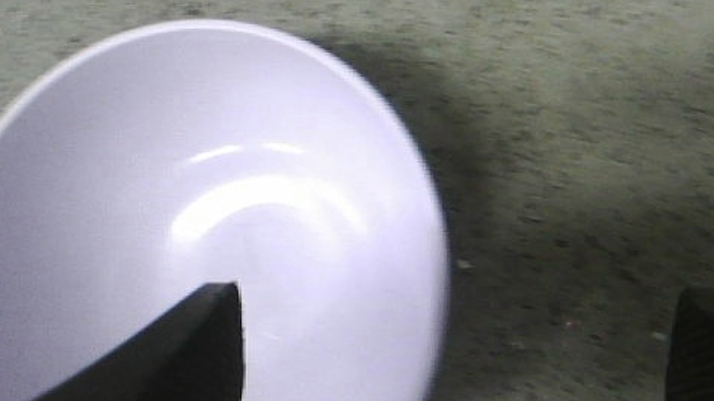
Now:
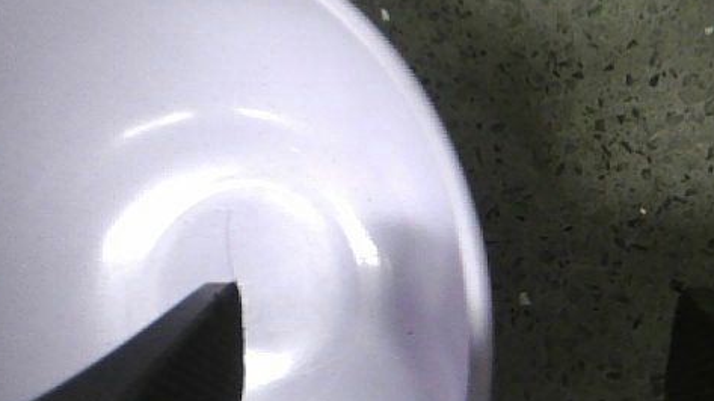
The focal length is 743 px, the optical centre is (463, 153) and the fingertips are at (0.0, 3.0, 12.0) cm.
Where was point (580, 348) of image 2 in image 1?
[505, 293]
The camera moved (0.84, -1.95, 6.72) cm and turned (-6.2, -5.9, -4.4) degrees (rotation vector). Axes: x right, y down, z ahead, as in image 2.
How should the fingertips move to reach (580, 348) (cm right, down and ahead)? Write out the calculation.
In image 1: (505, 293)
Lens distortion: small
Corrected for the turn = (505, 293) rotated by (6.2, 5.9, 4.4) degrees = (573, 218)
Disparity in y = 218 - 348 = -130 px
Pixels from centre = 218 - 153 = 65 px
Depth = (focal length * move down - pixels from centre * move ahead) / disparity = (743 * (-1.95) - 65 * 6.72) / (-130) = (-1448.85 - 436.8) / (-130) = -1885.65 / (-130) = 14.5 cm
Right of the camera = (x - centre x) * depth / focal length = (580 - 463) * 14.5 / 743 = 2.3 cm
Down from the camera = (y - centre y) * depth / focal length = (348 - 153) * 14.5 / 743 = 3.8 cm
From the fingertips = (right, down, depth) - fingertips = (2.3, 3.8, 14.5) - (0.0, 3.0, 12.0) = (2.3, 0.8, 2.5) cm
Between the fingers? no
